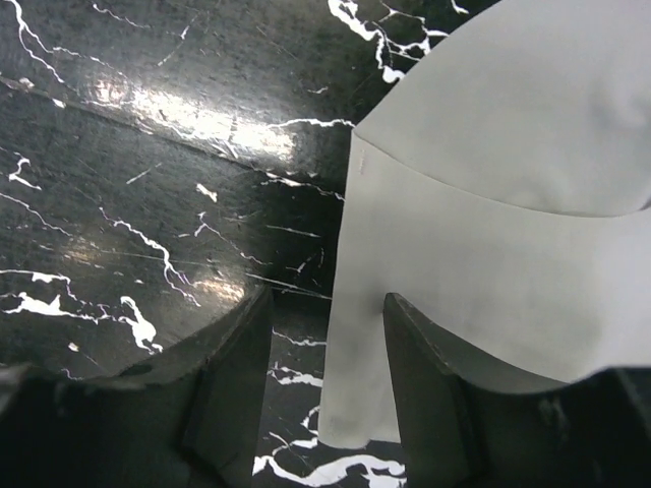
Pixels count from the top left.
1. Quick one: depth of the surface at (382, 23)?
0.12 m
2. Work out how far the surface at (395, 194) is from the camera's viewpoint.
0.14 m
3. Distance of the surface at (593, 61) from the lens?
0.13 m
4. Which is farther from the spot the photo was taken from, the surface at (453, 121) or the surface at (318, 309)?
The surface at (318, 309)
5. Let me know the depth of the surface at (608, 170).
0.14 m
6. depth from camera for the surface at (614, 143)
0.13 m
